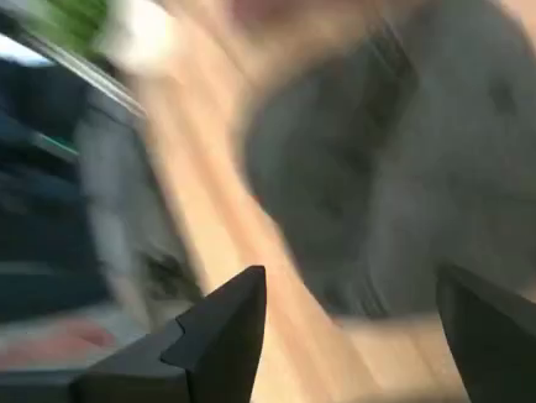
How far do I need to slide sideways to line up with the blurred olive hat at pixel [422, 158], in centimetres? Around 4.8 centimetres to the right.
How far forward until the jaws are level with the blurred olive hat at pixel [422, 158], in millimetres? 138 millimetres along the approach axis.
